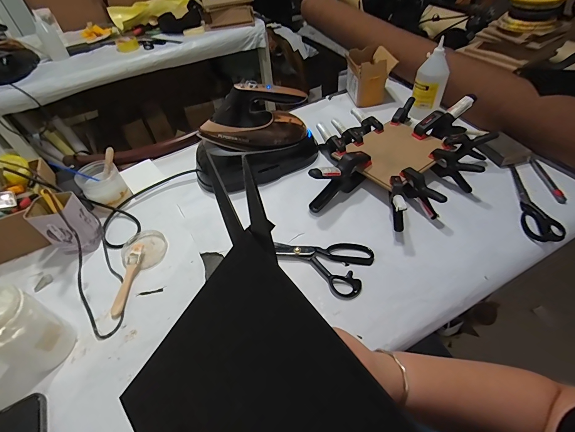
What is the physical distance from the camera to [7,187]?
2.020 feet

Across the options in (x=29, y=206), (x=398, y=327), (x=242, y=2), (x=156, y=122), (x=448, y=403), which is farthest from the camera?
(x=156, y=122)

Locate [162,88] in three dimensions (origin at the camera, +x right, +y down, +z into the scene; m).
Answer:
(-0.818, -0.828, 1.959)

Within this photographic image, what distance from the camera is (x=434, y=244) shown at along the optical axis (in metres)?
0.566

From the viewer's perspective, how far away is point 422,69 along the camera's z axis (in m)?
0.777

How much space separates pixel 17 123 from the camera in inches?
57.89

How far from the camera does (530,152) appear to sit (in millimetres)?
678

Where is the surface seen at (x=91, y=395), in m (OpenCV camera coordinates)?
(-0.281, 0.257, 0.431)

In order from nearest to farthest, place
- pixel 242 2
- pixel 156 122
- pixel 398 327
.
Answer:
pixel 398 327, pixel 242 2, pixel 156 122

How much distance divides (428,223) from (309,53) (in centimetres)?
187.2

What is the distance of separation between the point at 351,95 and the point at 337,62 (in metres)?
0.617

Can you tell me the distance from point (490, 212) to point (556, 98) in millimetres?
312

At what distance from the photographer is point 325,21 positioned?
133.8 cm

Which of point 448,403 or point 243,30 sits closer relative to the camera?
point 448,403

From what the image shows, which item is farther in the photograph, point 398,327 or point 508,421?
point 398,327

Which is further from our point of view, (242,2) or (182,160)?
(242,2)

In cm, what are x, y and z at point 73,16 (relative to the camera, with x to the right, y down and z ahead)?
(-129.3, -120.2, 181.1)

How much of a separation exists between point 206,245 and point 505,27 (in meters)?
0.953

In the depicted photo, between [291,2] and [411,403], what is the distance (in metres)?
2.403

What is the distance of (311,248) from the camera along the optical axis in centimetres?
57.2

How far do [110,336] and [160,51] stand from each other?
4.662 ft

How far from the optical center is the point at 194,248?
0.599 metres

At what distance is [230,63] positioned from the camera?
2.129m
